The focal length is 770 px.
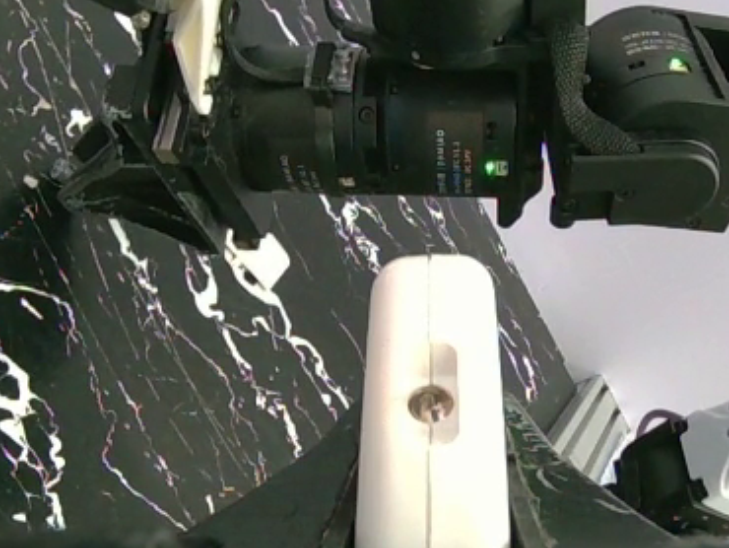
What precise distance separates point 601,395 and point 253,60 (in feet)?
2.131

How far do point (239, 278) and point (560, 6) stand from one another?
0.830 ft

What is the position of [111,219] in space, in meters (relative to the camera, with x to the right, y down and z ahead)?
(-0.122, -0.026, 0.391)

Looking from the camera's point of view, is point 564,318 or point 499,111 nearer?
point 499,111

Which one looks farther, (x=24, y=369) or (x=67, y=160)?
(x=67, y=160)

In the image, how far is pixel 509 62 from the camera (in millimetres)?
259

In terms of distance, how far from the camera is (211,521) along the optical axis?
8.5 cm

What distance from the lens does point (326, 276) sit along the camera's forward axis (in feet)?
1.678

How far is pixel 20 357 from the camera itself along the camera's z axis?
0.318 meters

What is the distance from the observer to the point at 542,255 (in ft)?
2.790

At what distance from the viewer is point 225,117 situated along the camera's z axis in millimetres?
285

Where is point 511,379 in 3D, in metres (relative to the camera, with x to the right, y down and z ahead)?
(0.129, 0.093, 0.662)

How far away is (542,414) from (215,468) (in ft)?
1.306

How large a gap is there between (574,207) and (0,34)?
11.40 inches

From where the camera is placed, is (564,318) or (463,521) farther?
(564,318)

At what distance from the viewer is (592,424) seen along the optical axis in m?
0.761

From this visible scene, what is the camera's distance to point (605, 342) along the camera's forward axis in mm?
842

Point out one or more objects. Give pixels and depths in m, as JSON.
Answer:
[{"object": "remote control", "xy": [432, 418], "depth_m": 0.088}]
